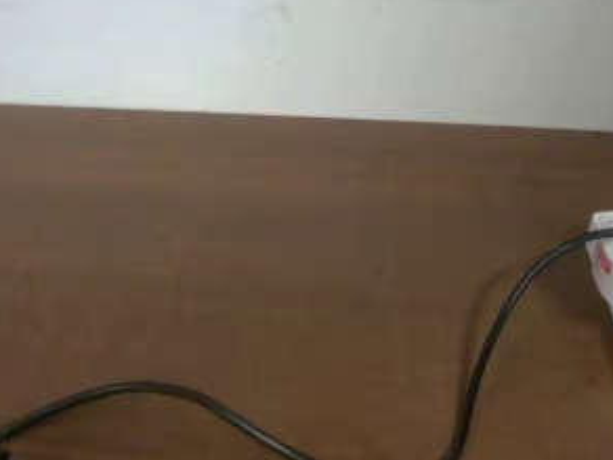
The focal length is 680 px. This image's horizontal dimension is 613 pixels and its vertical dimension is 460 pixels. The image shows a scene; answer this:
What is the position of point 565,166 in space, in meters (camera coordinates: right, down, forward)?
(0.211, -0.051, 0.546)

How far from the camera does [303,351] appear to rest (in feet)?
1.189

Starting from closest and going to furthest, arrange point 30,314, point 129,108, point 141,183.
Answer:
point 30,314, point 141,183, point 129,108

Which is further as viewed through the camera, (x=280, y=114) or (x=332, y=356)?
(x=280, y=114)

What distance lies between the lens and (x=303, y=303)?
1.303ft

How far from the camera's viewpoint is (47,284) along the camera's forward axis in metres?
0.414

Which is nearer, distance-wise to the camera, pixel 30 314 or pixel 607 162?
pixel 30 314

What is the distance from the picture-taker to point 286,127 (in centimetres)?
61.1

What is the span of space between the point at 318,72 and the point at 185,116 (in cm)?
13.0

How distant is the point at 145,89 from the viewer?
0.635 metres

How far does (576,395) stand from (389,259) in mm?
143

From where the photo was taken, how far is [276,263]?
0.430 m

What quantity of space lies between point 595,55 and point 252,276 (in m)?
0.371

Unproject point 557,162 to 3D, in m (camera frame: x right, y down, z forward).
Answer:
(0.207, -0.056, 0.554)

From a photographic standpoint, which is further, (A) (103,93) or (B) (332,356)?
(A) (103,93)

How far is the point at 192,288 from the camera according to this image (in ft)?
1.343

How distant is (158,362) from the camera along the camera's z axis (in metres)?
0.357

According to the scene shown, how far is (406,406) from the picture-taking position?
33.1 cm

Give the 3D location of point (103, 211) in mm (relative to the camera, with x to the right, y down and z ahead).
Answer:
(-143, -14, 487)

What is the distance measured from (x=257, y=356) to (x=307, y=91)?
32.6 centimetres

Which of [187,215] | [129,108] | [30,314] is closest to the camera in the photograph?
[30,314]

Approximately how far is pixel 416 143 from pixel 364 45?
100mm
